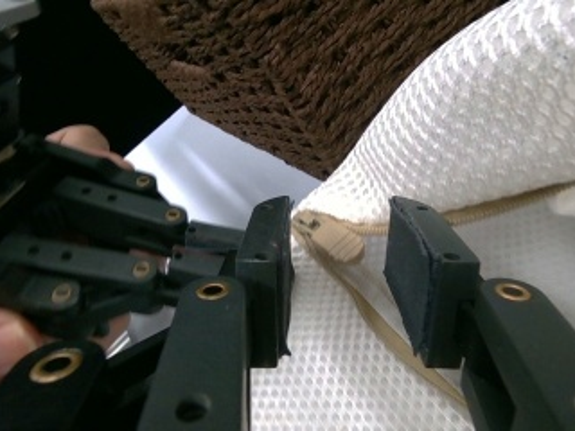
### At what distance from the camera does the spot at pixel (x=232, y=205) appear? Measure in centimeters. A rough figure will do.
Maybe 27 cm.

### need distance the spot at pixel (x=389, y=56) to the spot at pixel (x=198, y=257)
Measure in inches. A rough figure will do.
Roughly 5 in.

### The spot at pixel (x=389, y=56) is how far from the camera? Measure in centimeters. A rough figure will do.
I'd say 18 cm.

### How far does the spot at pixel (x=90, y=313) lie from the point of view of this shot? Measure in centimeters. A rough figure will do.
Maybe 12 cm.

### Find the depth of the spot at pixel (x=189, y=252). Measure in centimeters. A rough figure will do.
Depth: 14 cm.

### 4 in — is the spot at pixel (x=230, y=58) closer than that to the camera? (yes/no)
no

